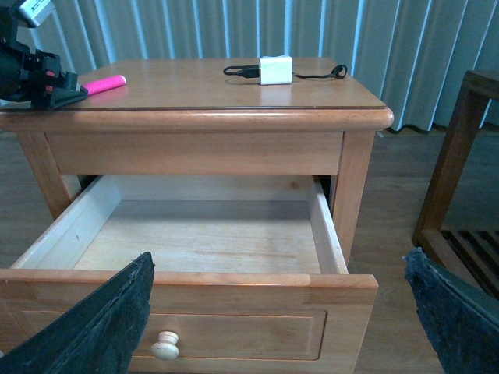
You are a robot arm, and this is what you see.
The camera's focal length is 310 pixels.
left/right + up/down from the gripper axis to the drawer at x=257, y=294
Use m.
Move the gripper 0.002m to the left and 0.136m down.
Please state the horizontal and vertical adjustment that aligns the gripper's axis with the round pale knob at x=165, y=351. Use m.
It's 0.084m to the left and 0.194m down.
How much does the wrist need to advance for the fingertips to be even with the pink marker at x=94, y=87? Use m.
0.363m along the approach axis.
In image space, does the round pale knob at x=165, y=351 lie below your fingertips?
Yes.
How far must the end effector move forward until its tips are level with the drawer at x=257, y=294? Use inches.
4.2in.
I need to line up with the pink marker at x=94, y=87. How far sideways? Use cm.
From here, 22.4cm to the left.
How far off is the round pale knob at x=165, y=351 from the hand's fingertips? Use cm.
About 23.1cm from the round pale knob at x=165, y=351.
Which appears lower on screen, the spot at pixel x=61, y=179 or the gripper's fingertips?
In the photo, the gripper's fingertips appear lower than the spot at pixel x=61, y=179.
